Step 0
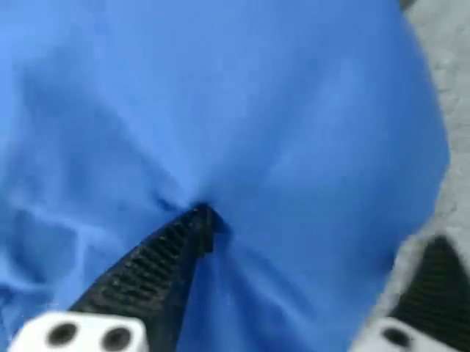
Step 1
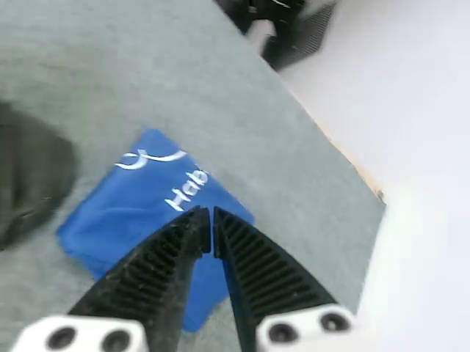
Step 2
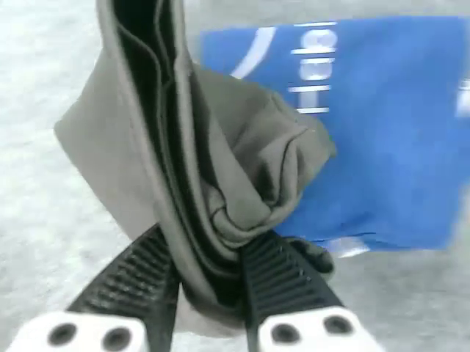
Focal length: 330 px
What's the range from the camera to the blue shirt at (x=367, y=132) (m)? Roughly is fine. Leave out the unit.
0.20
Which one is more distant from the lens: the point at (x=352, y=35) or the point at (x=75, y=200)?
point at (x=75, y=200)
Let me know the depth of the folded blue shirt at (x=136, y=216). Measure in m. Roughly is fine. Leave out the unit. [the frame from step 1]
0.29
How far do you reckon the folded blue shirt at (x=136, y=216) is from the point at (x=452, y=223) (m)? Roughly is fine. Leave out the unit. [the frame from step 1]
0.44
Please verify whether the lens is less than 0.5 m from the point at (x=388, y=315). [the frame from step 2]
Yep
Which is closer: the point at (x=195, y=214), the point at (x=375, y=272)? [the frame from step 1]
point at (x=195, y=214)
